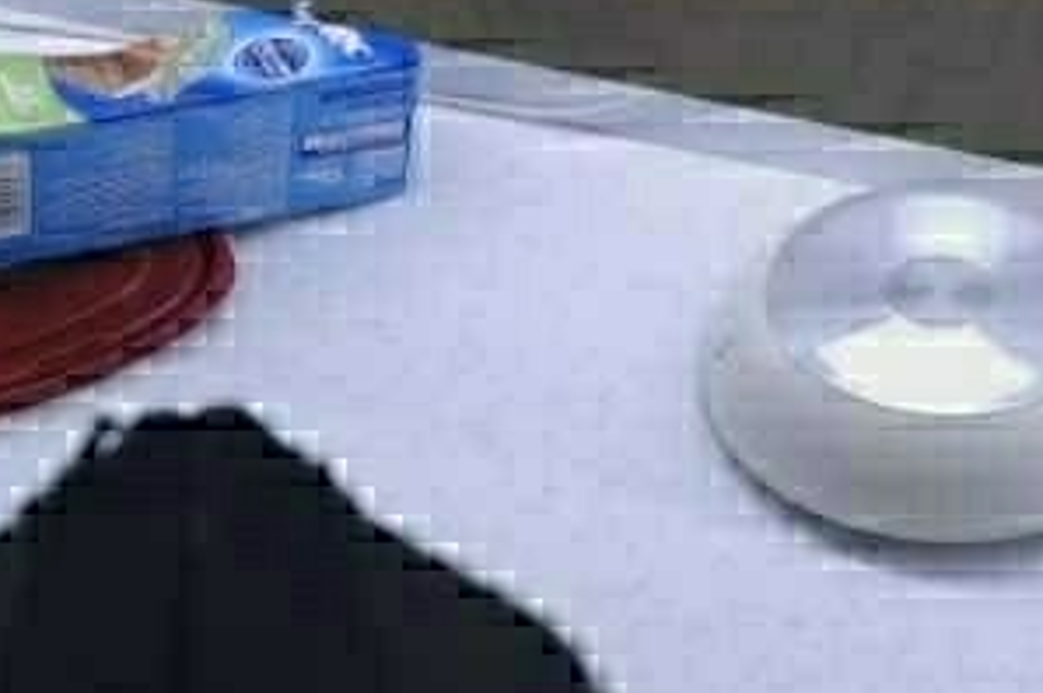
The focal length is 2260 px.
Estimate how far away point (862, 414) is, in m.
0.722
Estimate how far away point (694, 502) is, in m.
0.752
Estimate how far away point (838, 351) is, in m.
0.742
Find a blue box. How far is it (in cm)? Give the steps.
Position in the image: (243, 120)
Edges: (156, 41), (183, 232)
Size in pixels = sqrt((183 - 156)**2 + (232 - 41)**2) = 193 px
True size ~ 7.0 cm
Distance from the camera = focal length * true size / size in pixels = 2260 * 7.0 / 193 = 82.0 cm
